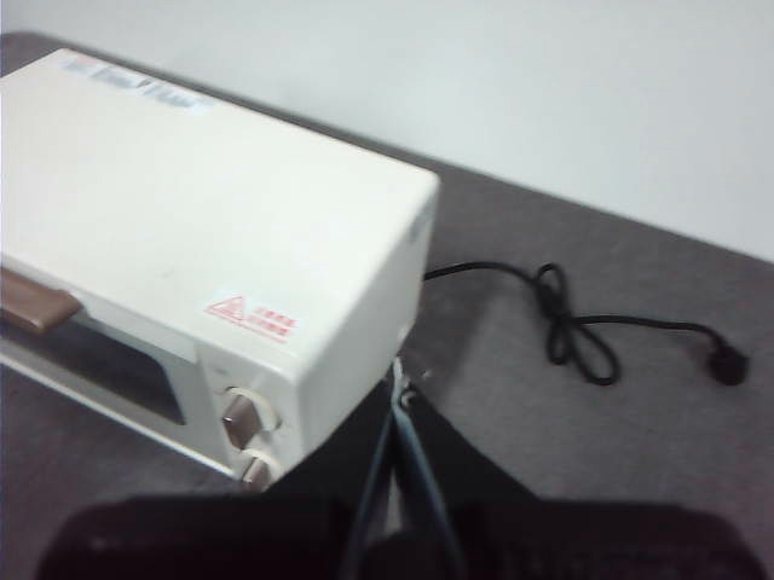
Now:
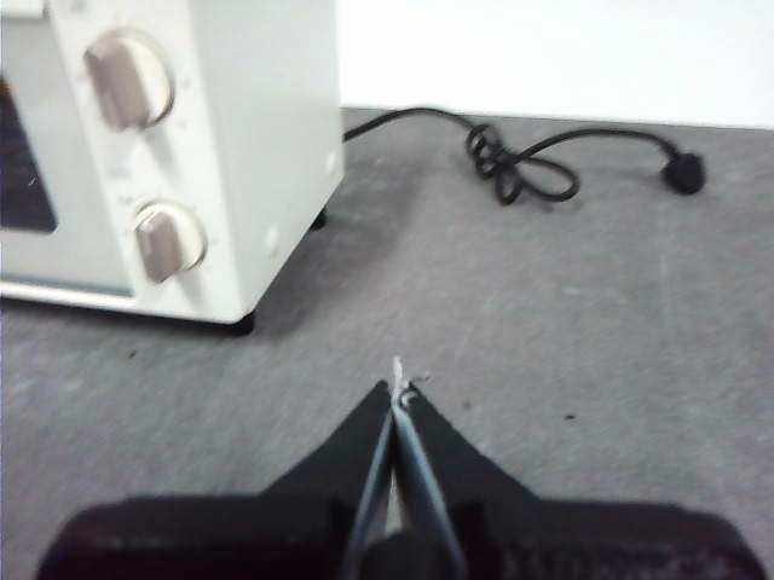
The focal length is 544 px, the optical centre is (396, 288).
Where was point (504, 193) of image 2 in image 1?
[555, 354]
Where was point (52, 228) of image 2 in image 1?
[183, 424]
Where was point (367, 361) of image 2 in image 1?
hidden
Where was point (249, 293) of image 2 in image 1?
hidden
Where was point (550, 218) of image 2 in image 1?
[587, 391]
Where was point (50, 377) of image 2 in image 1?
hidden
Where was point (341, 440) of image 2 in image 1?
on the gripper
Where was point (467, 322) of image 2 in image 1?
hidden
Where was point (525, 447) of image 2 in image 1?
out of view
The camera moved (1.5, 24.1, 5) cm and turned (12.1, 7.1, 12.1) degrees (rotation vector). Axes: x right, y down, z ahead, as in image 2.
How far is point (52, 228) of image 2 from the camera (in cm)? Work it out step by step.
Match in image 1: (183, 424)
Lens distortion: small
Corrected for the turn = (183, 424) rotated by (-12.1, -7.1, -12.1) degrees = (129, 625)
Shift in y = 625 − 228 = 397 px
Pixels from centre = 625 − 288 = 337 px
Depth = (focal length × move down − pixels from centre × move ahead) / shift = (544 × 24.1 − 337 × 5) / 397 = (13110.4 − 1685) / 397 = 11425.4 / 397 = 28.8 cm
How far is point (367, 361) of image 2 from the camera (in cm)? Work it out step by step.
Match in image 1: hidden, so can't triangulate
Estimated depth ≈ 31.9 cm
